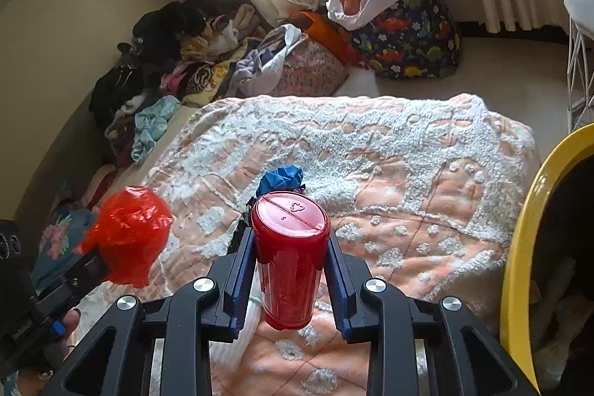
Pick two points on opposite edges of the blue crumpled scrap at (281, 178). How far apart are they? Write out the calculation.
Real size: about 4.9 cm
Edges: (260, 183), (302, 175)
Apparent size = sqrt((302 - 260)^2 + (183 - 175)^2) = 43 px
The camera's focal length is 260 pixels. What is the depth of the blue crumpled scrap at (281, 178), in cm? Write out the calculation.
Distance from the camera = focal length * real size / apparent size = 260 * 4.9 / 43 = 29.6 cm
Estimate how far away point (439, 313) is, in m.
0.063
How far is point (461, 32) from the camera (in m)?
0.953
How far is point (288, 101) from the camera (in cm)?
48.0
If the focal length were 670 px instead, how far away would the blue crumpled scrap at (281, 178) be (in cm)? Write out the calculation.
Distance from the camera = focal length * real size / apparent size = 670 * 4.9 / 43 = 76.3 cm
